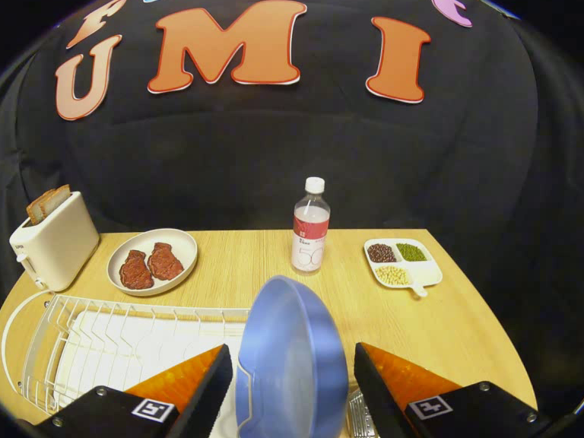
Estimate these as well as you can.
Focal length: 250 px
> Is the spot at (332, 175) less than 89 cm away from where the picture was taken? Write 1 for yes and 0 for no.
1
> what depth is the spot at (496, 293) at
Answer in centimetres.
Roughly 61 cm from the viewpoint.
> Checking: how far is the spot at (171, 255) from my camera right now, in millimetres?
447 mm or so.
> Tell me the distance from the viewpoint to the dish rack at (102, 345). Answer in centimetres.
25 cm from the camera.
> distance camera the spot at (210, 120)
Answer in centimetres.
Around 51 cm.
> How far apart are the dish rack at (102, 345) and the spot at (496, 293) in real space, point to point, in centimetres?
Just about 109 cm.
